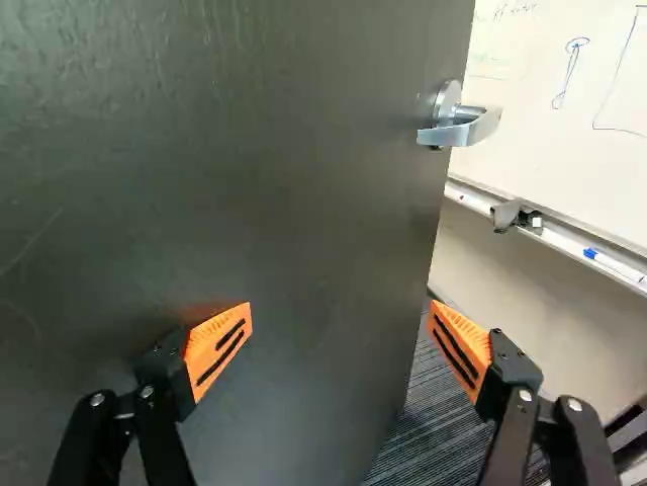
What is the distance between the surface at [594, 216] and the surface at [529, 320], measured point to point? It comes to 0.513 m.
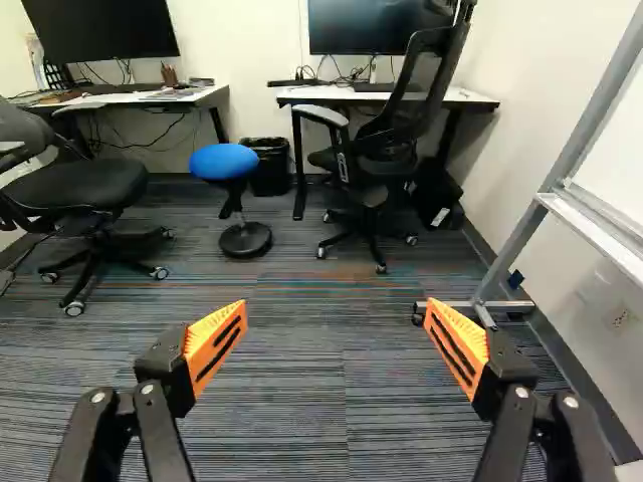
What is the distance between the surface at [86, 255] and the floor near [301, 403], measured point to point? It comes to 1.454 m.
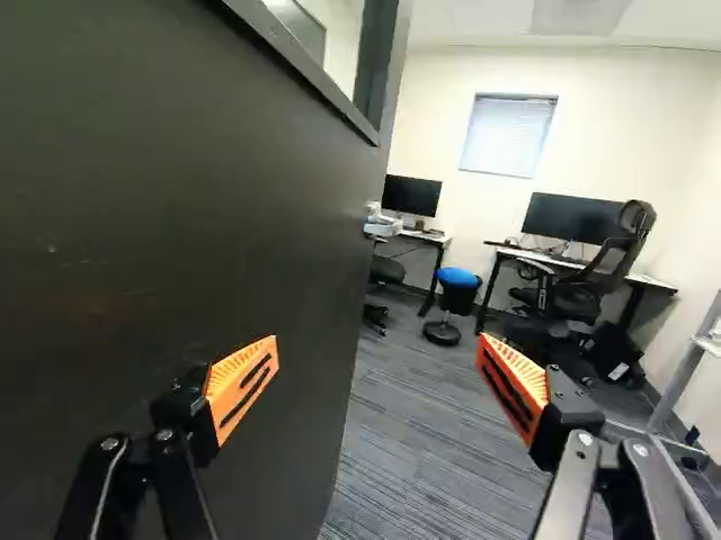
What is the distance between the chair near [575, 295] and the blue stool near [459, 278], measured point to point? It comes to 0.741 m.
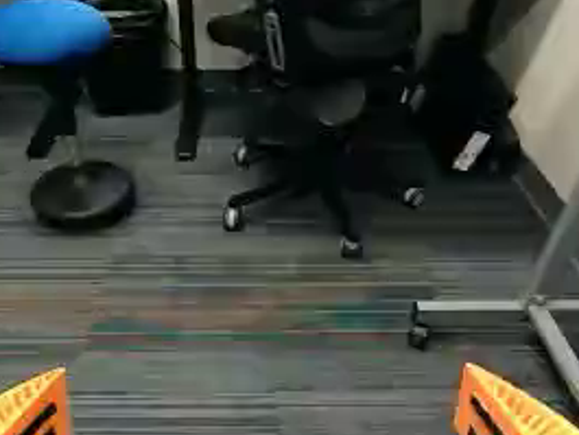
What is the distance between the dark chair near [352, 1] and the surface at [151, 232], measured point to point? It comes to 0.843 m.
